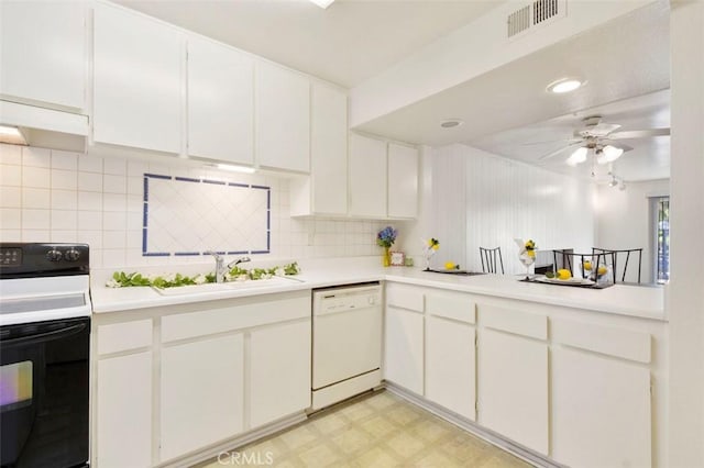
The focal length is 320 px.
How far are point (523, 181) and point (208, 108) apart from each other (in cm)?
461

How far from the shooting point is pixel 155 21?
175cm

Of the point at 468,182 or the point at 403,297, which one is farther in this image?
the point at 468,182

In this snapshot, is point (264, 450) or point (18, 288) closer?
point (18, 288)

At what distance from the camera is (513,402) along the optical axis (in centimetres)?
173

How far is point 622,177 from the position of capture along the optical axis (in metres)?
6.05

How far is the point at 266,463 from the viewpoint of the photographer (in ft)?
5.53

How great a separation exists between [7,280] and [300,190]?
1667mm

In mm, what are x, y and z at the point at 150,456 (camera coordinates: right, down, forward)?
(-950, 1048, 1501)

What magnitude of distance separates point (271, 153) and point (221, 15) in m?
0.79

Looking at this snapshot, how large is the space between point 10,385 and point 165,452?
716mm

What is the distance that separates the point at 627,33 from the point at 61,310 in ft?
8.62

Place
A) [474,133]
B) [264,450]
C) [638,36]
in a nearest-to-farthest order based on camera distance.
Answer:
[638,36] < [264,450] < [474,133]

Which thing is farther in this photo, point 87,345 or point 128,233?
point 128,233

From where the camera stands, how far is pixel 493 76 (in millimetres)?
1728

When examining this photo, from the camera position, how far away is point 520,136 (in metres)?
3.53

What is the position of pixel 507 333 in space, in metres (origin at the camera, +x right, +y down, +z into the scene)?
(0.86, 0.55, 1.75)

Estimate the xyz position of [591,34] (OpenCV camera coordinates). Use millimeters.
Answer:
(1036, -865, 1382)

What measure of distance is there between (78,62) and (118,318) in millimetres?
1241

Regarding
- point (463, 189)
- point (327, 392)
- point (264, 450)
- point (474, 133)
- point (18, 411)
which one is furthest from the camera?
point (463, 189)

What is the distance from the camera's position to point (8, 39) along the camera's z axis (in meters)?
1.37

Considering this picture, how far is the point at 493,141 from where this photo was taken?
12.1 feet

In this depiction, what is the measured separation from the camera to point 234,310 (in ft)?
5.73
